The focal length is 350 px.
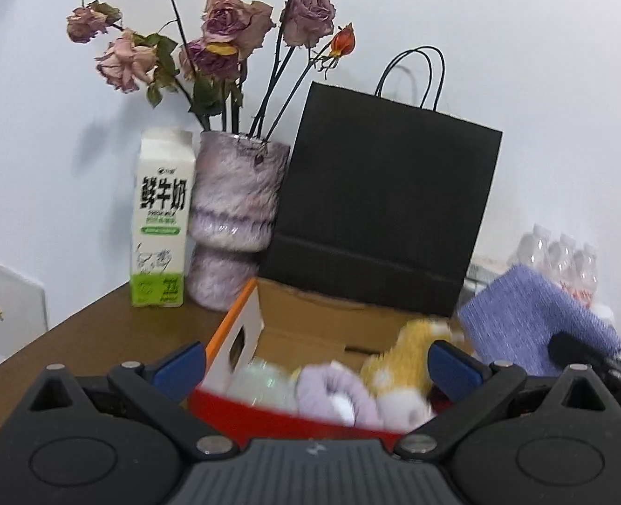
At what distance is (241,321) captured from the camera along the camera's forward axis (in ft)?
1.129

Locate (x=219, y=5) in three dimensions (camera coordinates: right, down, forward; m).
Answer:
(-0.093, -0.248, 0.276)

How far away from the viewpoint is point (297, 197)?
1.382ft

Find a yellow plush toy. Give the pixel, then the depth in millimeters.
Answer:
[406, 352], 283 millimeters

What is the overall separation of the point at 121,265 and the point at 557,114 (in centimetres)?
83.4

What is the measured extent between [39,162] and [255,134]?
55.6cm

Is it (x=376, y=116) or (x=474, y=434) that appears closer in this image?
(x=474, y=434)

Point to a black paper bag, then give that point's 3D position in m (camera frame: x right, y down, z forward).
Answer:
(384, 207), at (0.089, -0.055, 0.410)

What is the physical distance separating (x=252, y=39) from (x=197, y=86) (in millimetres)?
117

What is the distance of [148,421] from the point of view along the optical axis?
0.222ft

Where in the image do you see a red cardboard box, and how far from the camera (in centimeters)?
(272, 415), 20.5 centimeters

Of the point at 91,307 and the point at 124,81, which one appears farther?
the point at 91,307

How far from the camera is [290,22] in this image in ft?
1.008

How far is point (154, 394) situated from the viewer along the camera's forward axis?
7.6 centimetres

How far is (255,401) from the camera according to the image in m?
0.237

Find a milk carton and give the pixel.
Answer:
(161, 222)

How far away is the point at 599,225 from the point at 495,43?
0.372 metres

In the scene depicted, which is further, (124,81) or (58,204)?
(58,204)

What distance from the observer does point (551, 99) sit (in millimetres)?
436

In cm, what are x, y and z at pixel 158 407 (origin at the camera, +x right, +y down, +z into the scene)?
(-3.6, 3.6, 7.0)

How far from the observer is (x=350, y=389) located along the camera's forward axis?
0.268 metres
